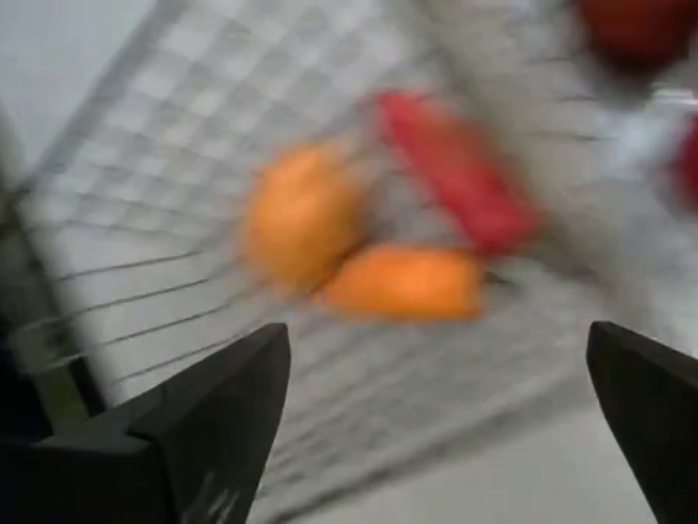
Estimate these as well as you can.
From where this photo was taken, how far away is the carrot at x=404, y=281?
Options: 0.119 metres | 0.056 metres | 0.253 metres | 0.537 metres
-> 0.253 metres
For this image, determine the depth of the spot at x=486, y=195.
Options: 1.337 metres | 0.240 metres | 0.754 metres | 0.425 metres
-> 0.240 metres
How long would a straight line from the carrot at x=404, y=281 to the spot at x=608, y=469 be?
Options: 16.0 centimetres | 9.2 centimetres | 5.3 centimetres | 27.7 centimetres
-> 16.0 centimetres
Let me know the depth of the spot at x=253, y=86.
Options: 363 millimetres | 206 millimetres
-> 363 millimetres
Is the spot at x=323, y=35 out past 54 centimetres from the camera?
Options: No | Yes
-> No
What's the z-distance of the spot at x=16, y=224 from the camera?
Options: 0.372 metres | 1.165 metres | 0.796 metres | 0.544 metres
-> 0.544 metres
